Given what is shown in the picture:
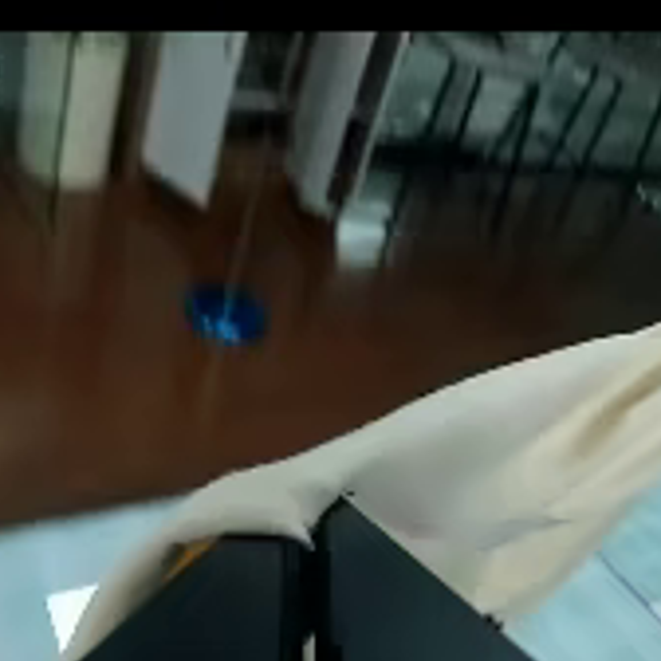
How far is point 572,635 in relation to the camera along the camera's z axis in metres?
0.906

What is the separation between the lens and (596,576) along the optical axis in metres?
0.989

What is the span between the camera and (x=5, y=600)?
745 mm

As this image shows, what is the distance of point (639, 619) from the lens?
95.7 cm

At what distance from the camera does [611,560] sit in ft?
3.391

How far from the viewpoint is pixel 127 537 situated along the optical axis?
32.91 inches

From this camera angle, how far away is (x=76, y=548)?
0.806m
